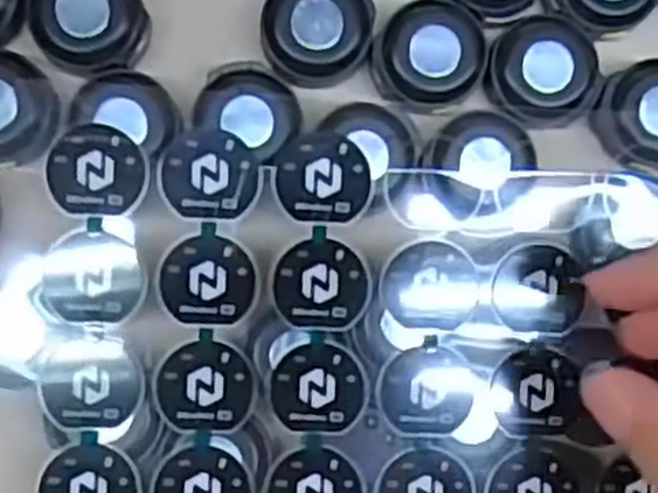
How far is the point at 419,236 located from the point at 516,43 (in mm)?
58

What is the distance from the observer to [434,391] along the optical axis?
237 mm

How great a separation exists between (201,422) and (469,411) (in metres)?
0.07

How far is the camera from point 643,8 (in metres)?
0.25

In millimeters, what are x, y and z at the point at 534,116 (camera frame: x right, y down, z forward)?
(55, -35, 247)

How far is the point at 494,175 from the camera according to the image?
24.0cm

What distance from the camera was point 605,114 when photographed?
24.8 centimetres

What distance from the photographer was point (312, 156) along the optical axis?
23.5 centimetres

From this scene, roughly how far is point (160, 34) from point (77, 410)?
0.10 metres

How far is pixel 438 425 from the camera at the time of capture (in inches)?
9.33

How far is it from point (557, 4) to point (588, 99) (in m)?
0.03

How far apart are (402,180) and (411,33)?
39mm

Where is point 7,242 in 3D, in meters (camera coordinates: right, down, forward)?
(-0.082, -0.001, 0.233)

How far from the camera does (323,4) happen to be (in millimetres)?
242

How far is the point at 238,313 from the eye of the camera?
0.773 feet

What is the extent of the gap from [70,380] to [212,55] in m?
0.10

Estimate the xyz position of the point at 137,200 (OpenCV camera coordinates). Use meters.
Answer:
(-0.049, -0.012, 0.234)

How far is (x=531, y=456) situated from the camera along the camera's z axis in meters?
0.24
